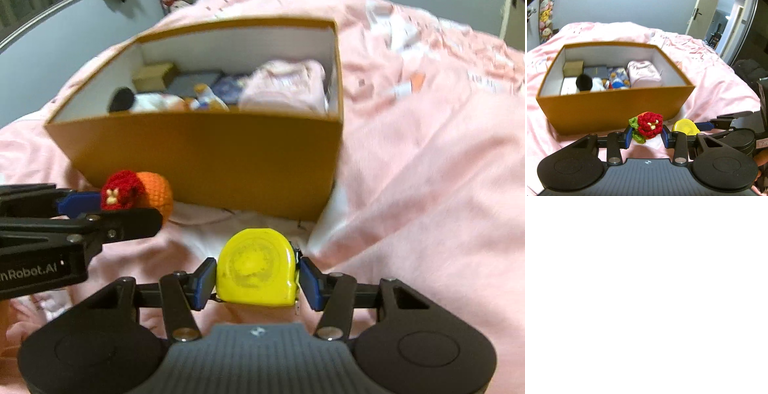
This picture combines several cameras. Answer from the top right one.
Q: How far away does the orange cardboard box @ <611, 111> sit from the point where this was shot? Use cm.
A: 18.0 cm
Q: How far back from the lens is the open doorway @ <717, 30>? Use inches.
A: 135.8 in
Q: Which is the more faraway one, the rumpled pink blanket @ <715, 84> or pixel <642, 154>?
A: the rumpled pink blanket @ <715, 84>
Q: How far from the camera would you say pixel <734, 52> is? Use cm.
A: 146.8 cm
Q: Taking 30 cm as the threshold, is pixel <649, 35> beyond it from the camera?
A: yes
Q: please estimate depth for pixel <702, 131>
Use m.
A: 0.203 m
